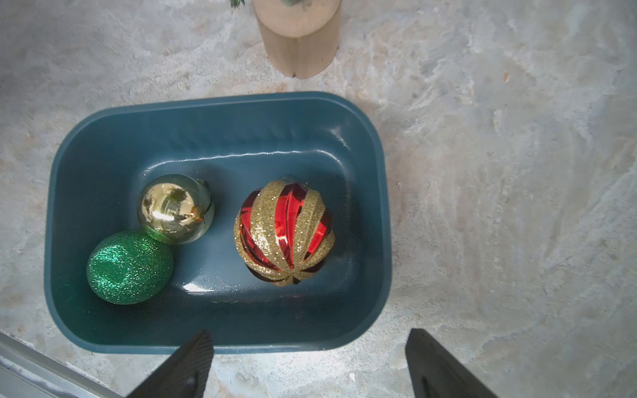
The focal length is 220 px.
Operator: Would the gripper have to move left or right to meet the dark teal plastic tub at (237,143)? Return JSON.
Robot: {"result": "left"}
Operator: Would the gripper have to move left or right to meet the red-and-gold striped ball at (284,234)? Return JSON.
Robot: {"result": "left"}
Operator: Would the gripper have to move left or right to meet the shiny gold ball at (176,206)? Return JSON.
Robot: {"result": "left"}
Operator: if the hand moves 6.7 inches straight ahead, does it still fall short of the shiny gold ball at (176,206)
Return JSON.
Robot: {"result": false}
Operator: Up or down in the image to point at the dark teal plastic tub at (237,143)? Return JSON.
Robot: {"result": "up"}
